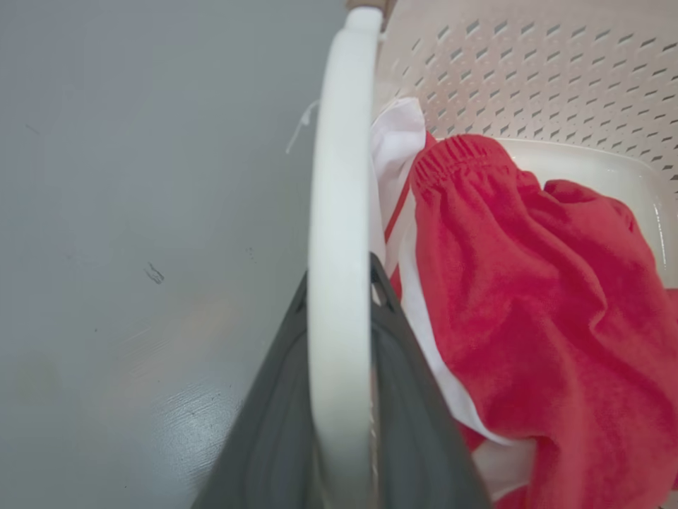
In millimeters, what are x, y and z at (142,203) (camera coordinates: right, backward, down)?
(-204, -350, -53)

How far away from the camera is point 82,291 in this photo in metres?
0.336

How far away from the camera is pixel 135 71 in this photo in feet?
1.172

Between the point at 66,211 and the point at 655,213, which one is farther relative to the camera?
the point at 66,211

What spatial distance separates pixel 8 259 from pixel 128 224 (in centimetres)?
12.2

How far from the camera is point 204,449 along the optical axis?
1.123 ft

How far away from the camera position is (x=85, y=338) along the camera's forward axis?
333mm

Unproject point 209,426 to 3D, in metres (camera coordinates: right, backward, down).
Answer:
(-0.129, -0.345, 0.172)

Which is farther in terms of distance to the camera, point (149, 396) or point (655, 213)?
point (149, 396)

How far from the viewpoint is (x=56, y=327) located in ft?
1.083

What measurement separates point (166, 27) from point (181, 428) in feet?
1.400

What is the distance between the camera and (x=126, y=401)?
335mm

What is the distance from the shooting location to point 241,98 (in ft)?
1.218

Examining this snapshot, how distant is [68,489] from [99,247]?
23.7 centimetres

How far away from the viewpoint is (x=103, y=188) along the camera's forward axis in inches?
13.63

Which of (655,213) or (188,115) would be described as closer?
(655,213)

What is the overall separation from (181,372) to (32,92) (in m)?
0.335

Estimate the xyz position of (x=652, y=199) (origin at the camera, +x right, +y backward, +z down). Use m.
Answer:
(0.223, -0.241, -0.039)

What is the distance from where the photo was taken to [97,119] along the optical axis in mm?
349

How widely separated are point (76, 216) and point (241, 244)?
0.553ft

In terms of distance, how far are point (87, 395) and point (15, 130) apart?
0.930 feet
